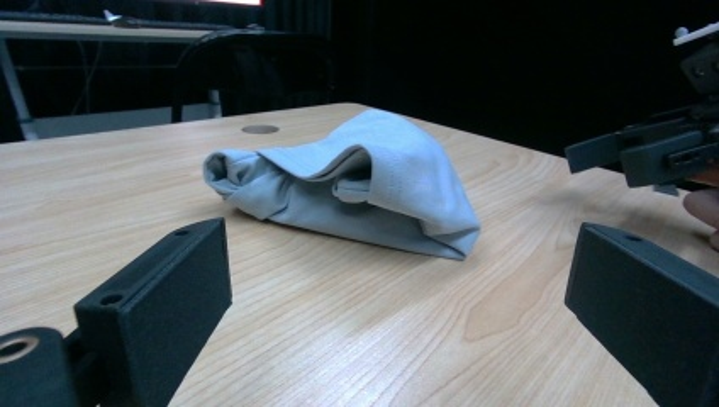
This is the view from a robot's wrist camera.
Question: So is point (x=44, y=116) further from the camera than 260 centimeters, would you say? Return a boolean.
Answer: False

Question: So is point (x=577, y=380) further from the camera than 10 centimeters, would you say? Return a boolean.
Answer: True

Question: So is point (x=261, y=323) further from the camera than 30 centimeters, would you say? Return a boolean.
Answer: False

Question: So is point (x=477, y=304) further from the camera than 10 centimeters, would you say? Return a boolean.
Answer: True

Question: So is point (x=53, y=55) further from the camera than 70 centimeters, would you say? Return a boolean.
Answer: True

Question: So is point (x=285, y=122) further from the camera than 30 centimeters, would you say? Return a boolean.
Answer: True

